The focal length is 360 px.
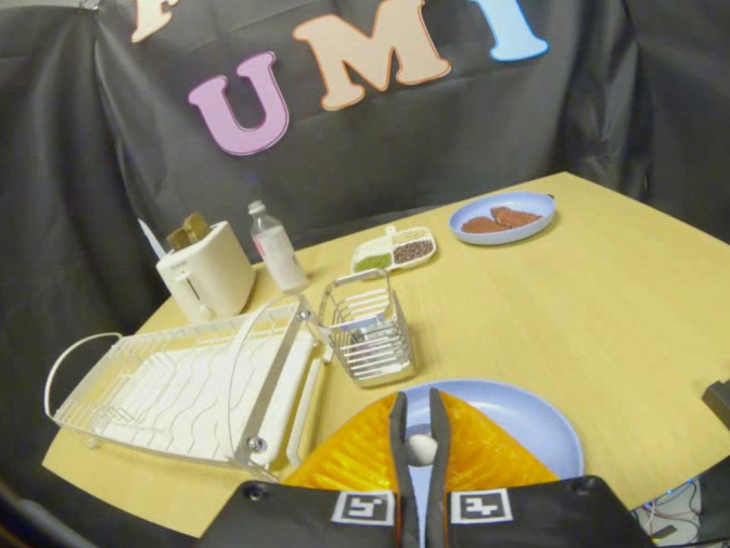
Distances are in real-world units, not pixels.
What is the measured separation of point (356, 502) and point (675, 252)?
524 millimetres

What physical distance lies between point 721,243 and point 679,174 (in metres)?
0.561

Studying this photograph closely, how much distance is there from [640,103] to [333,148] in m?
0.901

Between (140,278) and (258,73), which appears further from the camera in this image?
(140,278)

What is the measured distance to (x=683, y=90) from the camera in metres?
0.506

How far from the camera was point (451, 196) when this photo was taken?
2.972ft

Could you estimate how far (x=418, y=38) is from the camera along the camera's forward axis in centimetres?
71.5

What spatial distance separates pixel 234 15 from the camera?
2.350 feet

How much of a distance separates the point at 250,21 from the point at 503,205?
0.925m

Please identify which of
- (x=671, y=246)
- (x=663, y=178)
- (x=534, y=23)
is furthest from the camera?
(x=663, y=178)

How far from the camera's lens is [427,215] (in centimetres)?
77.1

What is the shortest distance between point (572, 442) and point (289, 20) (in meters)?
1.143

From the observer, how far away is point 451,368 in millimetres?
369

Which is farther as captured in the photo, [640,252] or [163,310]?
[163,310]

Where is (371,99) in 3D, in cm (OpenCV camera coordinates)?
(0.2, -51.3, 81.6)

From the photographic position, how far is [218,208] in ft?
3.331

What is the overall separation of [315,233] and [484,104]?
62.2 centimetres

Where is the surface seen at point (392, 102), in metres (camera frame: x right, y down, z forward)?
(0.055, -0.502, 0.812)

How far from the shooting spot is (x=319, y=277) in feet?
2.291

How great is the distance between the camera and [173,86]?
83.4 cm

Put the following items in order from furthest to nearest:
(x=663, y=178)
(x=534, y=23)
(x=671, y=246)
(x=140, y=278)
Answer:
(x=140, y=278)
(x=663, y=178)
(x=534, y=23)
(x=671, y=246)

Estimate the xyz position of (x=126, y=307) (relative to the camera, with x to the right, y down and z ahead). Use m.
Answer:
(-0.798, 0.137, 0.978)

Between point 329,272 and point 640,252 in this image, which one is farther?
point 329,272
